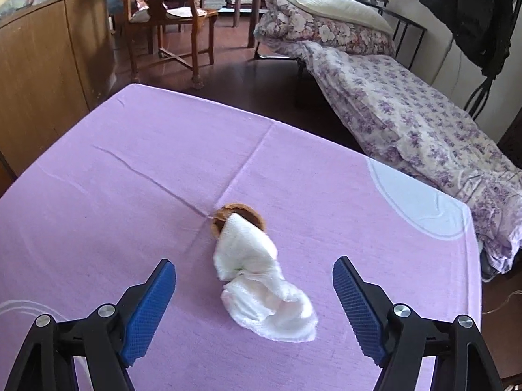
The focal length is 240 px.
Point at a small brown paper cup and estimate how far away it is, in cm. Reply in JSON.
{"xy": [253, 215], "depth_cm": 15.8}
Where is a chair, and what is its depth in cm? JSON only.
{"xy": [172, 21], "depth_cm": 92.6}
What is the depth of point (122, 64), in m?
1.477
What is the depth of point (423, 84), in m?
0.971
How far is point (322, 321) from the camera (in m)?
0.135
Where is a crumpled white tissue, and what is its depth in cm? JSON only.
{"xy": [261, 279], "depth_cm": 12.6}
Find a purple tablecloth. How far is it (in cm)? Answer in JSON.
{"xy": [136, 190], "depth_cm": 18.1}
